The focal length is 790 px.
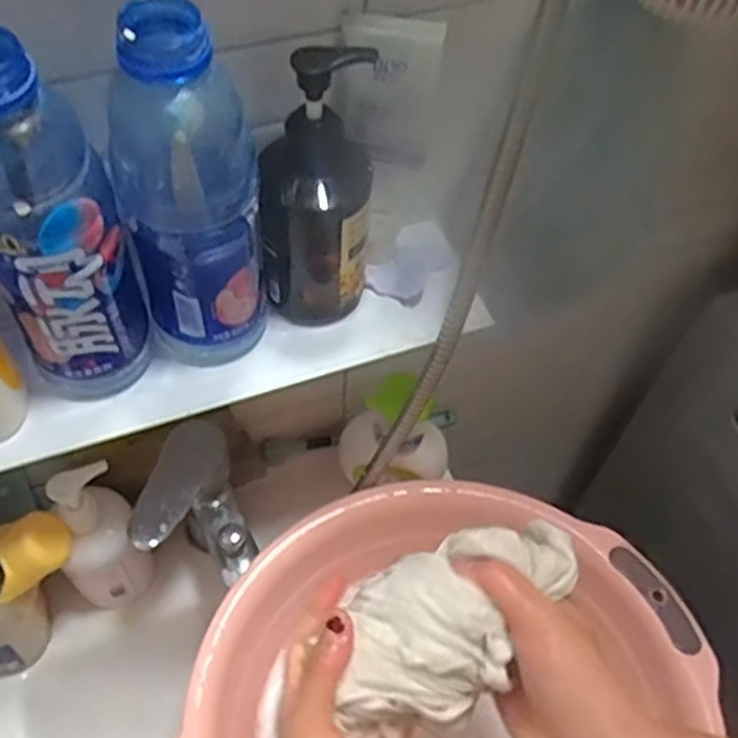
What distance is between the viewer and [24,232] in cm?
35.6

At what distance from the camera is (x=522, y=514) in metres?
0.591

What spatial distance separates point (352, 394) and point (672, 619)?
33.1 cm

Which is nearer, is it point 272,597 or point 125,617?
point 272,597

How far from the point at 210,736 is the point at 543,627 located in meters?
0.244

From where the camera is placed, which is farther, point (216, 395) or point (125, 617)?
point (125, 617)

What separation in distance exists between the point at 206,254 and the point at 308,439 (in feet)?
1.123

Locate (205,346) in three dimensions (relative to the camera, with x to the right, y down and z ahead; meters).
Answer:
(-0.098, -0.013, 0.471)

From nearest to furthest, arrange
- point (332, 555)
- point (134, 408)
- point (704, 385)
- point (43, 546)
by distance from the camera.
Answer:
point (134, 408) < point (43, 546) < point (332, 555) < point (704, 385)

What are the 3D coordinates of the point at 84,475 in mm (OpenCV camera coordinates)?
(-196, 73, 538)

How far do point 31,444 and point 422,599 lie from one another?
0.237m

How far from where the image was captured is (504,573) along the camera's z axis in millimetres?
393

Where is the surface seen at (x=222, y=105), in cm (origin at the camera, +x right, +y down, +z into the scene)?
(-6.7, -12.0, 36.5)

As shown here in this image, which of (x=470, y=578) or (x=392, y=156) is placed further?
(x=392, y=156)

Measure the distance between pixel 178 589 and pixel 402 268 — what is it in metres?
0.345

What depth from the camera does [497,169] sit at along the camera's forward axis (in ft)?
1.407

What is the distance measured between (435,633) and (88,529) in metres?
0.298

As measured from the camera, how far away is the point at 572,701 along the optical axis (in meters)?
0.369

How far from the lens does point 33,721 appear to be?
2.024 feet

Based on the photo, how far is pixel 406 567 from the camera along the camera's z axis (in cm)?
41.2

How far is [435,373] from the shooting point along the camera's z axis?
0.528 m

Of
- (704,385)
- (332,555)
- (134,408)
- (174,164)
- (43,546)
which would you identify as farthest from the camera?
(704,385)

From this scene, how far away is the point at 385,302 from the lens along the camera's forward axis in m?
0.525
